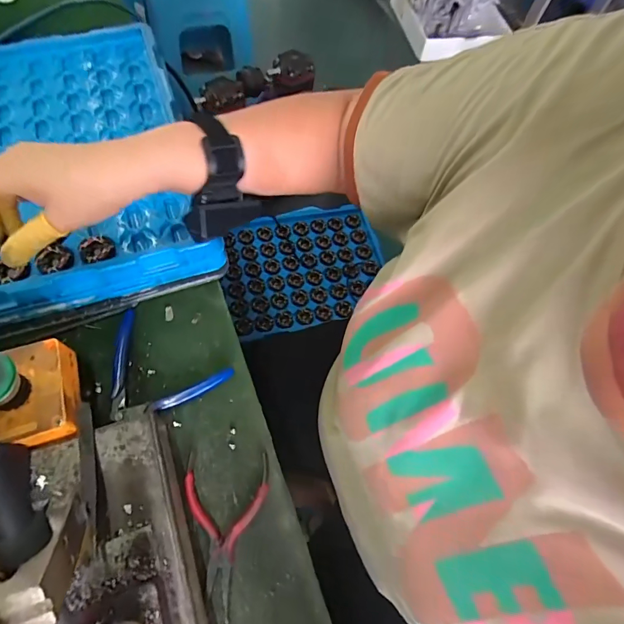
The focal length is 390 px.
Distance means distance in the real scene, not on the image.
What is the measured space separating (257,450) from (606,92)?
335 millimetres

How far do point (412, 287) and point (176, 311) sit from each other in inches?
9.74

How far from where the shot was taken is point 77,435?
0.294 meters

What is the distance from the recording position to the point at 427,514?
10.03 inches

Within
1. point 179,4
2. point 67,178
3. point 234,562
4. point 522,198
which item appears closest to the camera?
point 522,198

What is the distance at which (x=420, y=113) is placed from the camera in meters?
0.281

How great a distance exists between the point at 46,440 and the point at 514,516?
0.323 metres

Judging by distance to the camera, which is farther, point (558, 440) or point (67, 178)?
point (67, 178)

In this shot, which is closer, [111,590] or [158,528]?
[111,590]

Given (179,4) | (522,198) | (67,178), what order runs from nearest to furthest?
1. (522,198)
2. (67,178)
3. (179,4)

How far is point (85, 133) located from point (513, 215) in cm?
46.5

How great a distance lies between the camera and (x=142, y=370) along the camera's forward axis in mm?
368

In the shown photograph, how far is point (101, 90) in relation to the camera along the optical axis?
18.83 inches

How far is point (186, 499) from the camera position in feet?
1.051

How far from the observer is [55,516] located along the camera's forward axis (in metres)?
0.178

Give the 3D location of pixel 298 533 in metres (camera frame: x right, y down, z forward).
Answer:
(-0.012, 0.187, 0.326)

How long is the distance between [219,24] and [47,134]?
117.9 cm

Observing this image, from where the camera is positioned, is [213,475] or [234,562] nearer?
[234,562]

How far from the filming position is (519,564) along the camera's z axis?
0.711 ft

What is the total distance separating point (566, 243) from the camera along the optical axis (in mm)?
199

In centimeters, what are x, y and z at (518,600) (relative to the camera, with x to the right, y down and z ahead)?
(11.1, 15.7, 21.5)

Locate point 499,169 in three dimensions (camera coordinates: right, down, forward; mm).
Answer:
(100, -76, 217)

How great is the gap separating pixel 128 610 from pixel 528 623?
22.6 centimetres
